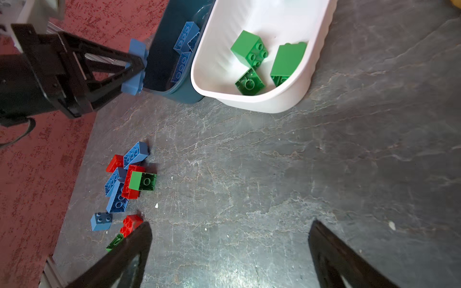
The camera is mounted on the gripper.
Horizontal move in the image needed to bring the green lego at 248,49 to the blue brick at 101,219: left.
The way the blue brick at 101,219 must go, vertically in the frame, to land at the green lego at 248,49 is up.
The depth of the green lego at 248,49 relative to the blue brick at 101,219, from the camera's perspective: closer.
